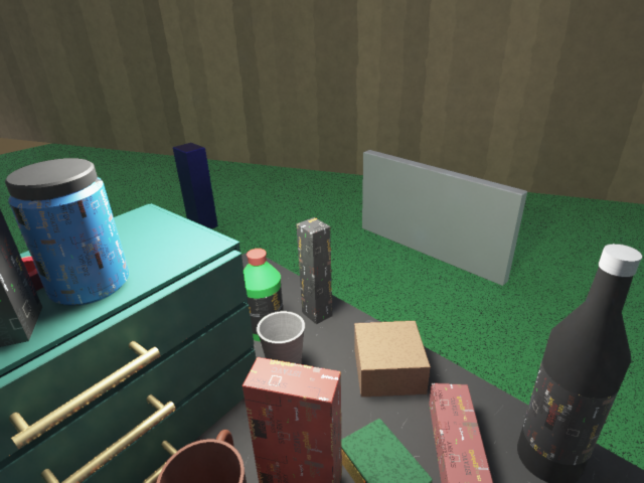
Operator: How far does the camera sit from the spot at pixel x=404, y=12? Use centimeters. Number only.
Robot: 257.1
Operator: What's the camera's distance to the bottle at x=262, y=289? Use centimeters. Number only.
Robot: 70.4
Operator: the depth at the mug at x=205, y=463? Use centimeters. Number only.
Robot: 49.1
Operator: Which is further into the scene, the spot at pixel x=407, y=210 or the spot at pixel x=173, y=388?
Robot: spot at pixel x=407, y=210
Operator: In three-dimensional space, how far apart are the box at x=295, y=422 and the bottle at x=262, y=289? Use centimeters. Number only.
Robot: 28.1
